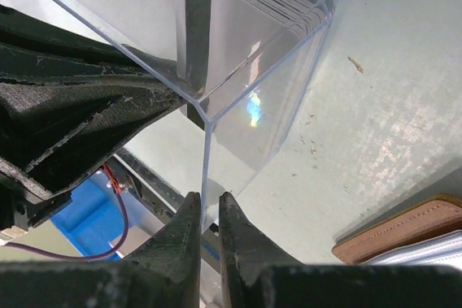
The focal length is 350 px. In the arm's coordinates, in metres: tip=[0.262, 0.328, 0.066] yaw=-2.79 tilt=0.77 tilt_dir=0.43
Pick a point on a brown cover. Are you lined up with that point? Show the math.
Brown cover: pixel (443, 215)
Going straight down, the gripper lands at: (276, 138)
Gap right in the picture ≈ 0.073 m
Gap up in the picture ≈ 0.013 m (measured parallel to the ground, though from here the point appears below the landing spot)
Picture right, in the arm's axes = (cos(yaw), sin(yaw)) = (cos(-2.79), sin(-2.79)) = (-0.939, -0.344)
Picture up, in the arm's axes = (-sin(yaw), cos(yaw)) = (0.344, -0.939)
Move = gap right * picture right + gap up * picture up = 0.073 * (-0.939, -0.344) + 0.013 * (0.344, -0.939) = (-0.064, -0.037) m
New position = tip + move = (0.262, 0.328) + (-0.064, -0.037) = (0.198, 0.291) m
Distance to move = sqrt((-0.064)^2 + (-0.037)^2) = 0.074 m
Lined up (within 0.02 m)? 0.074 >= 0.02, so no
